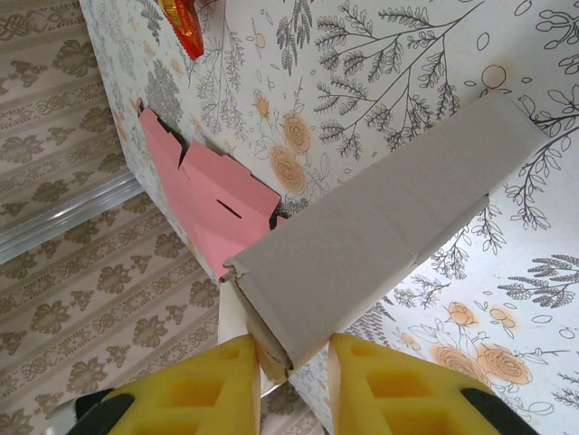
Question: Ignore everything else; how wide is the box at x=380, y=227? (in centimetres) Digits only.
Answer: 3.1

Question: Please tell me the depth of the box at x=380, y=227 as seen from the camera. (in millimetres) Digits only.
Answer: 97

